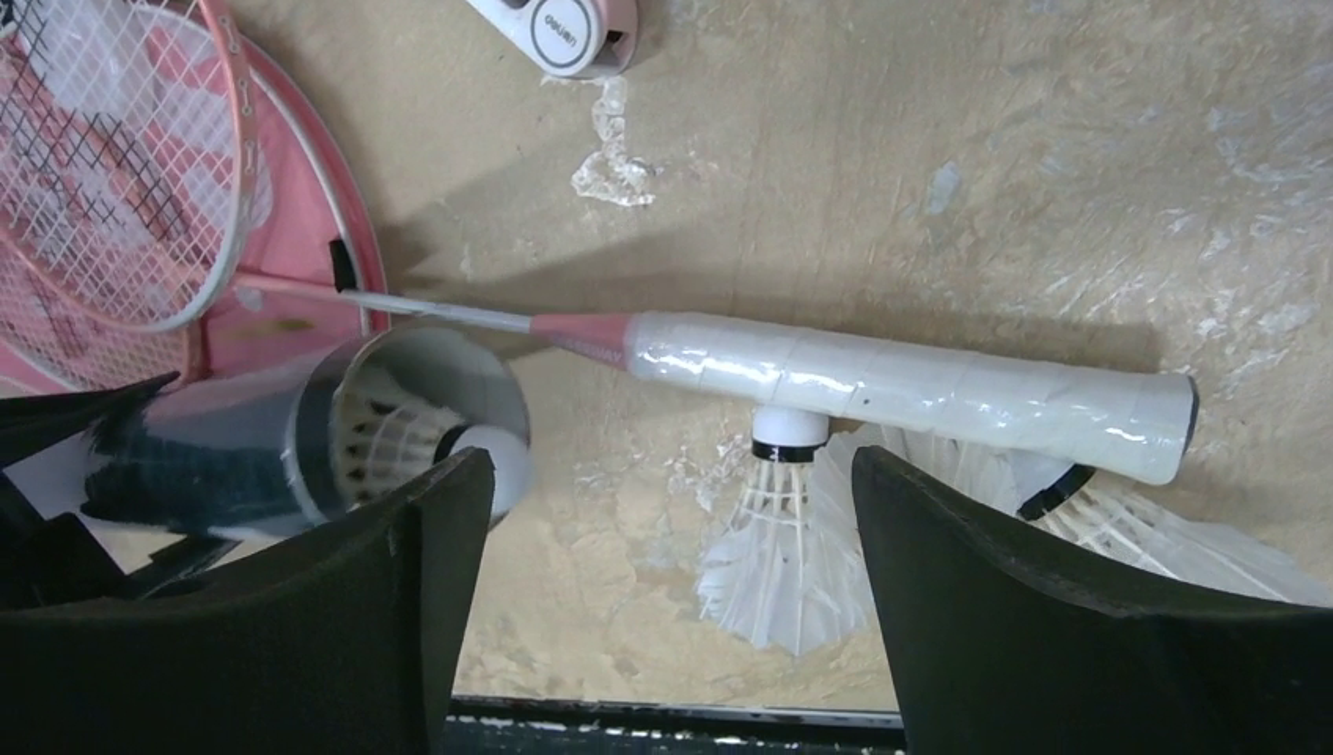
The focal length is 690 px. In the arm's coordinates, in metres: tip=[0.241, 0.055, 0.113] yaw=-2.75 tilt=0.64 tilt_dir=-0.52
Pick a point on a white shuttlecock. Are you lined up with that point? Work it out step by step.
White shuttlecock: at (1075, 502)
Going straight down, the gripper lands at: (776, 350)
Offset right in the picture: about 0.091 m
Offset up in the picture: about -0.036 m
Picture right, in the arm's axes = (cos(yaw), sin(yaw)) = (cos(-2.75), sin(-2.75)) = (-0.924, -0.382)
Picture up, in the arm's axes = (-sin(yaw), cos(yaw)) = (0.382, -0.924)
Move = offset right * picture right + offset up * picture up = 0.091 * (-0.924, -0.382) + (-0.036) * (0.382, -0.924) = (-0.098, -0.001) m
New position = tip + move = (0.241, 0.055) + (-0.098, -0.001) = (0.143, 0.054) m
Distance to move = sqrt((-0.098)^2 + (-0.001)^2) = 0.098 m
Lined up (within 0.02 m)? 0.098 >= 0.02, so no
